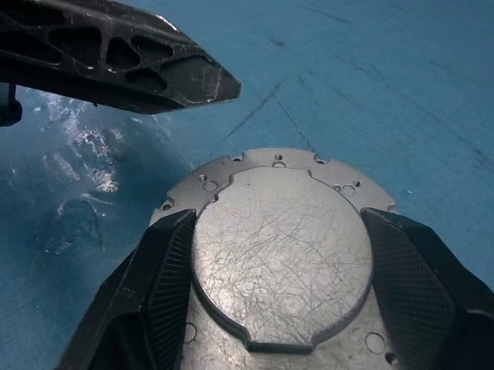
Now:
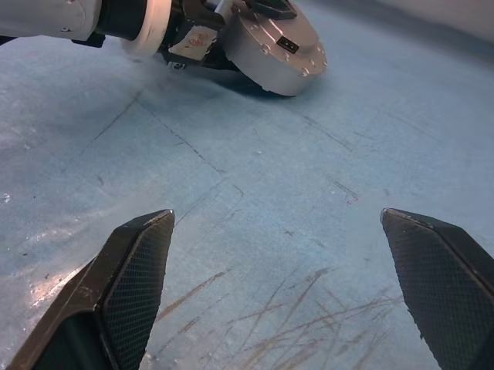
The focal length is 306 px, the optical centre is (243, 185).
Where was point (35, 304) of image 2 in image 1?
hidden
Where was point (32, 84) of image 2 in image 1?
hidden
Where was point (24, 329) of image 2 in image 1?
hidden
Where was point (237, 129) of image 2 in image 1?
[386, 151]
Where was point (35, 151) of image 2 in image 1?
[165, 138]
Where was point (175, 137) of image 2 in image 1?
[312, 148]
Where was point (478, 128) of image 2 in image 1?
out of view
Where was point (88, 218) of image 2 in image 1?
hidden
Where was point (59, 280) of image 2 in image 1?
hidden
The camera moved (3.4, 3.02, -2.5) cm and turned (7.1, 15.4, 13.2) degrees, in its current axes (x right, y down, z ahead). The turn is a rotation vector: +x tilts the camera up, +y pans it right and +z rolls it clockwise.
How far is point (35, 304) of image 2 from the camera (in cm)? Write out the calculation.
Match in image 1: hidden, so can't triangulate
Estimated depth ≈ 12.7 cm
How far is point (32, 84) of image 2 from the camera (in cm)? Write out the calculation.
Match in image 1: hidden, so can't triangulate
Estimated depth ≈ 22.2 cm
